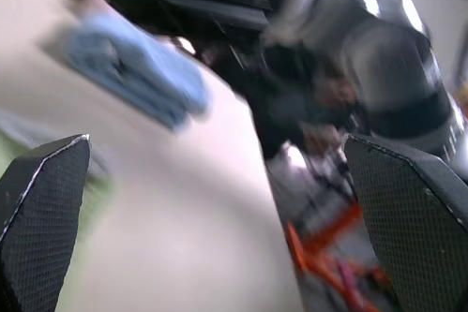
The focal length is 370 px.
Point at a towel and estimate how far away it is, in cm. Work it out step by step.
Pixel: (109, 50)
Opposite edges: (76, 28), (205, 110)
Span in pixels = sqrt((205 - 76)^2 + (110 - 28)^2) = 153 px
True span ≈ 14.5 cm
Depth = focal length * true span / span in pixels = 370 * 14.5 / 153 = 35.1 cm
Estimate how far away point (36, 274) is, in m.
0.067
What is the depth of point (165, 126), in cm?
37.1
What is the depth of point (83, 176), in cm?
10.0
